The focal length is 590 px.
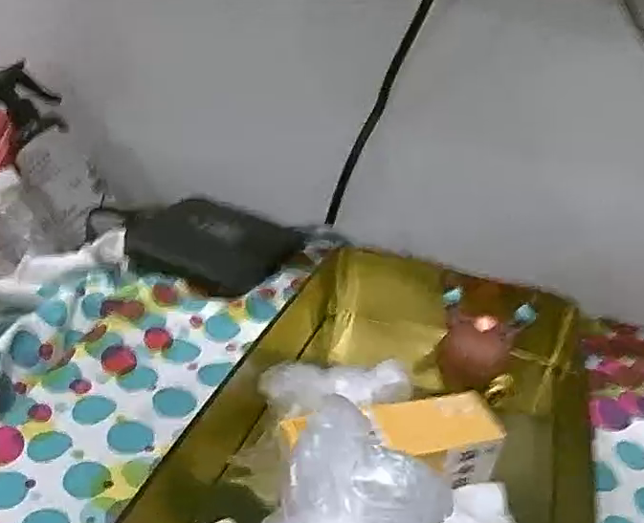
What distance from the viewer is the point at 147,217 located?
450 millimetres

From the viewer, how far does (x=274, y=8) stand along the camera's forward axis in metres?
0.424

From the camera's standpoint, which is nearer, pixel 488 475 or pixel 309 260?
pixel 488 475

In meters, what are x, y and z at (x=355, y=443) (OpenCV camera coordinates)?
(0.008, 0.041, 0.130)

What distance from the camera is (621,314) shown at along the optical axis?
0.436 m

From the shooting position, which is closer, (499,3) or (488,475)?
(488,475)

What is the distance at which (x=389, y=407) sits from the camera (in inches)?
8.87

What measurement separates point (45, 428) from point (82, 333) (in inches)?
3.33

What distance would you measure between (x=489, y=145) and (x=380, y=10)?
0.127 meters

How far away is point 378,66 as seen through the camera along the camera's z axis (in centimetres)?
42.2

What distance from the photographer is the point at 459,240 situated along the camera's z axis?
0.456 m

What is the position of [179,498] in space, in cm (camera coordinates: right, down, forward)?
(-5.6, 8.9, 20.8)

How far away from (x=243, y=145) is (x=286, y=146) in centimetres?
3.7

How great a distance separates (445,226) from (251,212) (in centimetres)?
15.8

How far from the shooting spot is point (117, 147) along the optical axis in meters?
0.508

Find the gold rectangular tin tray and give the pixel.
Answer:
(566, 492)

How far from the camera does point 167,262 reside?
1.341ft

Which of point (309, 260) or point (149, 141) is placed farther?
point (149, 141)
